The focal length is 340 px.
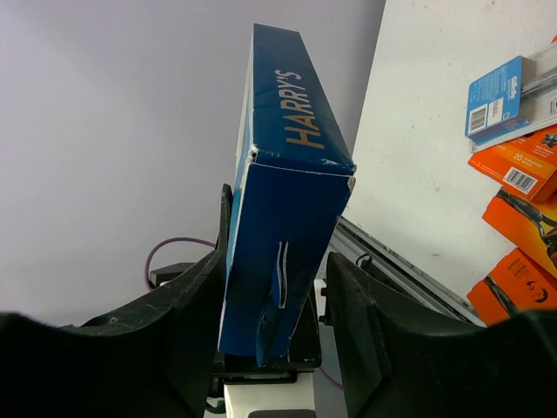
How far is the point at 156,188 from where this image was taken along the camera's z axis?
29.20 inches

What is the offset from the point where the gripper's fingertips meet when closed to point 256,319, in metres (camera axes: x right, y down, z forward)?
(-0.006, 0.028, -0.005)

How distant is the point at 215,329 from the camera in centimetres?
12.5

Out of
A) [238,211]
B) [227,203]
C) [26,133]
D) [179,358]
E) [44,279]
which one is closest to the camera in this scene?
[179,358]

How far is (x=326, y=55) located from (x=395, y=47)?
0.500 ft

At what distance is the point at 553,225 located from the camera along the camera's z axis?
0.368 meters

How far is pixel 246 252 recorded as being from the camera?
12.2cm

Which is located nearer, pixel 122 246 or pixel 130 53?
pixel 130 53

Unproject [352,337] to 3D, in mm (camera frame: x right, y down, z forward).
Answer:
(21, 36, 94)

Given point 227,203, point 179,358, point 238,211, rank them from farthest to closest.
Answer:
point 227,203, point 238,211, point 179,358

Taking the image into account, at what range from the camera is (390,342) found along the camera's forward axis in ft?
0.202

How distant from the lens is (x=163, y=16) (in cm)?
64.5

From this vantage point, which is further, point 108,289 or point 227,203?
point 108,289

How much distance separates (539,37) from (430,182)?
23.7 cm

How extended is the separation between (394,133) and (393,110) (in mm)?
48

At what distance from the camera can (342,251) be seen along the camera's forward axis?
812mm

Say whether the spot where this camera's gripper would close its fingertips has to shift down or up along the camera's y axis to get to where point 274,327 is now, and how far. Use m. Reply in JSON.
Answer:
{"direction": "down", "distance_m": 0.031}

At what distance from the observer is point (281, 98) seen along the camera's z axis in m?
0.131

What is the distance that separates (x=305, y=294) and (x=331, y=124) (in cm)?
6.7

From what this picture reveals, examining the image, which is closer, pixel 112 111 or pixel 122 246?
pixel 112 111

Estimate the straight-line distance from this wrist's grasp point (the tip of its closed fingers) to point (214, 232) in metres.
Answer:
0.684

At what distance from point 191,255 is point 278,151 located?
755 millimetres

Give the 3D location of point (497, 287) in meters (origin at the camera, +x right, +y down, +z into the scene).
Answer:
(0.275, 0.100, 0.422)

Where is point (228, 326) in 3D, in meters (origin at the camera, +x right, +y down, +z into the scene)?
(-0.021, 0.051, 0.147)

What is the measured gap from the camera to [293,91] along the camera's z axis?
13.9 centimetres

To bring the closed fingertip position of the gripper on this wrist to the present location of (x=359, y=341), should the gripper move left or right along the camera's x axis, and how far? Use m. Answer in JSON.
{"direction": "right", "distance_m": 0.024}

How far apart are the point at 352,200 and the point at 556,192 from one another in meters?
0.452
